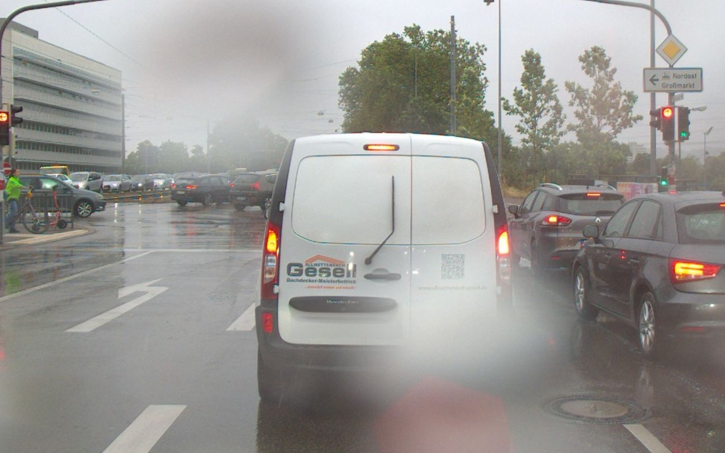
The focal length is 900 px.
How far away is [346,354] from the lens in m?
5.71

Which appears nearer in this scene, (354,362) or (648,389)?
(354,362)

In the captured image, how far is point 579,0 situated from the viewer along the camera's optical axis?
2291 cm

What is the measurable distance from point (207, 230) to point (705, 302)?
4.03m

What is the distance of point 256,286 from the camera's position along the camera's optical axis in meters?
5.89

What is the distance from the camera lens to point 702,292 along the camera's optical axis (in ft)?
23.6

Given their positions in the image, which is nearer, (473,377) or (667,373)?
(473,377)

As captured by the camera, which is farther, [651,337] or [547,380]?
[651,337]

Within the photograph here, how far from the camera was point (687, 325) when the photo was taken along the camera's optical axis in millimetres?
7122

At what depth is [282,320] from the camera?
228 inches

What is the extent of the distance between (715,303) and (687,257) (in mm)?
420

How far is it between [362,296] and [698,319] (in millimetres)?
3083

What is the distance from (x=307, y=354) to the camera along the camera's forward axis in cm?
575

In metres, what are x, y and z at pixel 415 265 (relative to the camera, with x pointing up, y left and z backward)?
(-0.23, -0.34, -5.76)

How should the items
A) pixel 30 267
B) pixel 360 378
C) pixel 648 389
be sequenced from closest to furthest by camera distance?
1. pixel 360 378
2. pixel 648 389
3. pixel 30 267

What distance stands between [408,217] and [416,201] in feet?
0.35

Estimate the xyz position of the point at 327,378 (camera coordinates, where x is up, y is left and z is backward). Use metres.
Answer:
(-0.90, 0.21, -5.70)

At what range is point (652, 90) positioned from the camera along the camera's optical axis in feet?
74.2

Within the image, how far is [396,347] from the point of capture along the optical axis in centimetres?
574

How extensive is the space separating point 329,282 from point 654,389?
10.6ft

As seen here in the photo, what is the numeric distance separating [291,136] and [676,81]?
19.0 metres

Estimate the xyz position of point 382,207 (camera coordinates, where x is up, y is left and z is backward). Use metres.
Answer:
(0.12, -0.13, -5.76)

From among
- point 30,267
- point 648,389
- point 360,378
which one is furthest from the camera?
point 30,267
